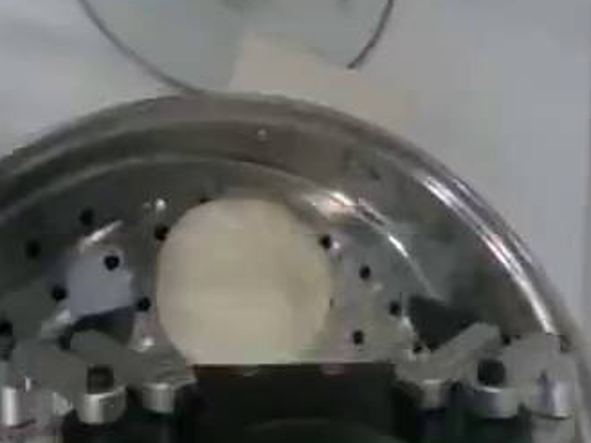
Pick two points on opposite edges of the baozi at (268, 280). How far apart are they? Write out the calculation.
Physical size ≈ 7.2 cm
Edges: (155, 280), (332, 280)
Size in the image = 332 - 155 = 177 px
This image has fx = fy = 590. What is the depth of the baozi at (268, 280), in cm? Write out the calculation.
Depth = focal length × physical size / size in the image = 590 × 7.2 / 177 = 24.0 cm
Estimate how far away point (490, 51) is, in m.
0.534
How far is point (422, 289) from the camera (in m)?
0.285
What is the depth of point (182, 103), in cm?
19.9
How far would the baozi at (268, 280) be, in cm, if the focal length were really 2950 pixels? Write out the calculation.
Depth = focal length × physical size / size in the image = 2950 × 7.2 / 177 = 120.0 cm
